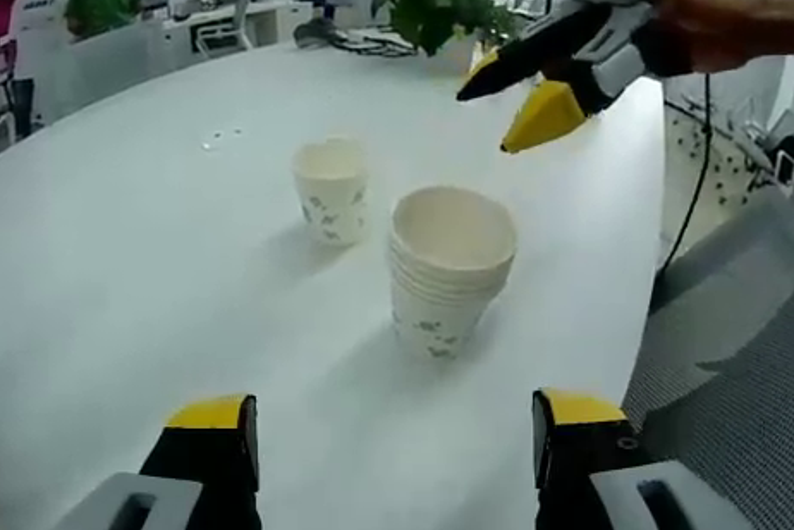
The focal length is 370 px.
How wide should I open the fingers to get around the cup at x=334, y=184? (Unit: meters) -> Width-wise, the cup at x=334, y=184 comes in at 0.058 m.
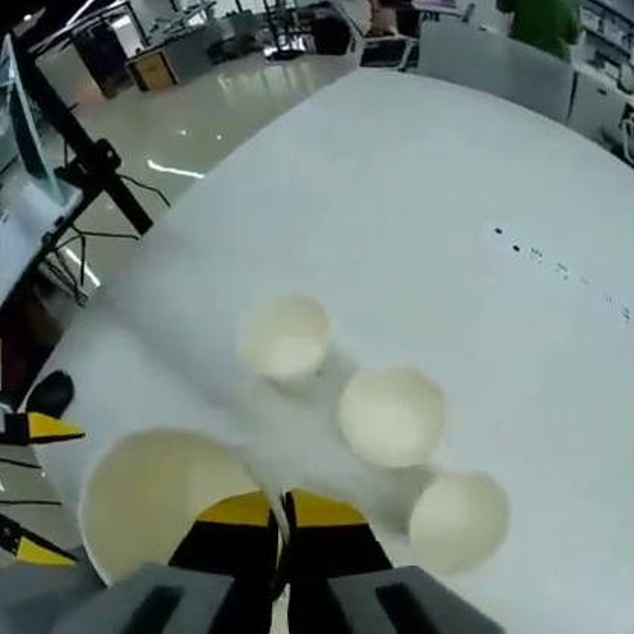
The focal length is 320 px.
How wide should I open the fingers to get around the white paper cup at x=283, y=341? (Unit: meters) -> Width-wise, the white paper cup at x=283, y=341 comes in at 0.069 m.
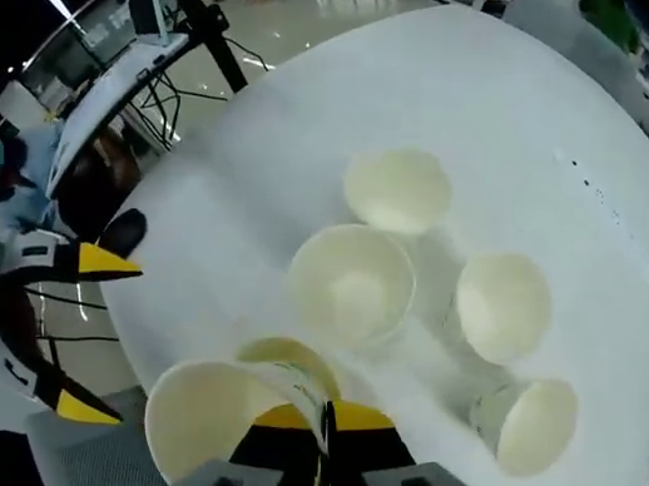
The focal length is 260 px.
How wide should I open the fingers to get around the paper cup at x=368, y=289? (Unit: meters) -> Width-wise, the paper cup at x=368, y=289 comes in at 0.071 m.
